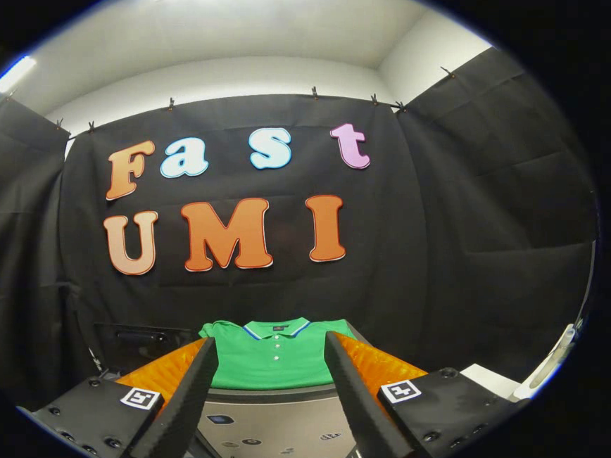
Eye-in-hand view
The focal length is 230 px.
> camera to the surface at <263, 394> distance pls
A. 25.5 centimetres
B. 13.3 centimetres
A
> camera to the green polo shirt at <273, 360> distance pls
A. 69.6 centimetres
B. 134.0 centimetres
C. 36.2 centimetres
C
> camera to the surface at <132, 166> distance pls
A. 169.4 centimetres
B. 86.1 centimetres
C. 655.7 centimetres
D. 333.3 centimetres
B
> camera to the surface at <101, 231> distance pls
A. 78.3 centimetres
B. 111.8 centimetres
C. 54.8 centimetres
A
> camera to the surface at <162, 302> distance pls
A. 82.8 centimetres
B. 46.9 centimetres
A
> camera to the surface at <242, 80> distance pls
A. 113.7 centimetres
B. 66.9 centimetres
A
